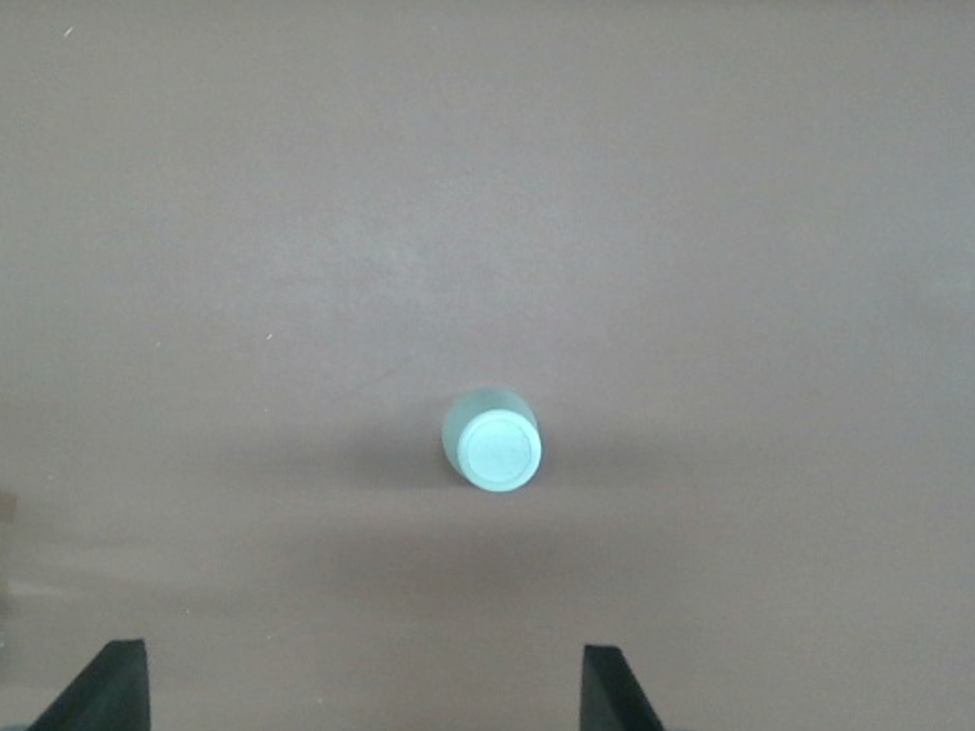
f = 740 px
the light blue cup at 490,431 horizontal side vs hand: right
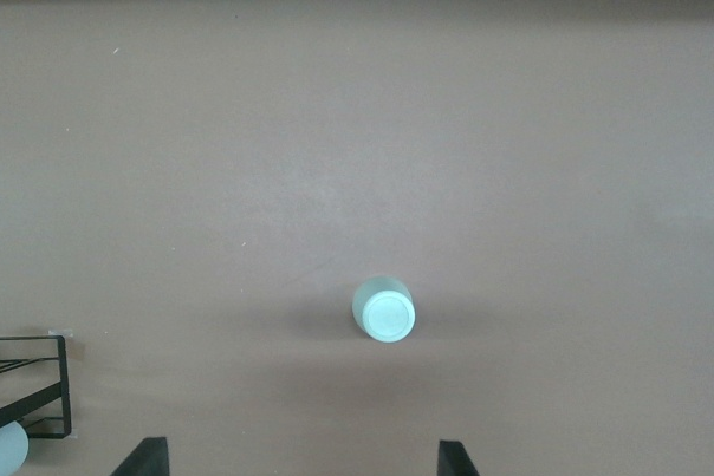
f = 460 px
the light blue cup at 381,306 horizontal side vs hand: right
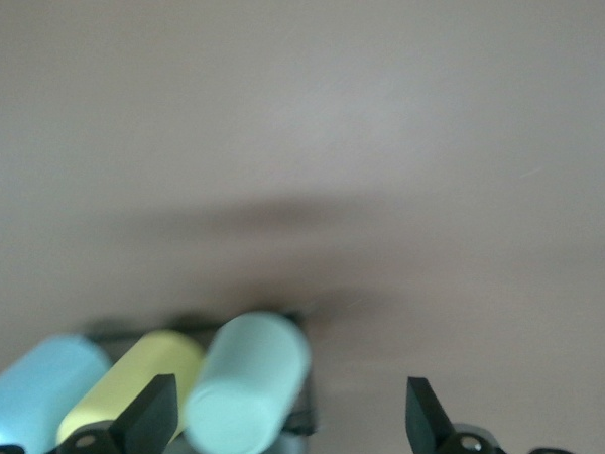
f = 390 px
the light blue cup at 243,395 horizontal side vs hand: left
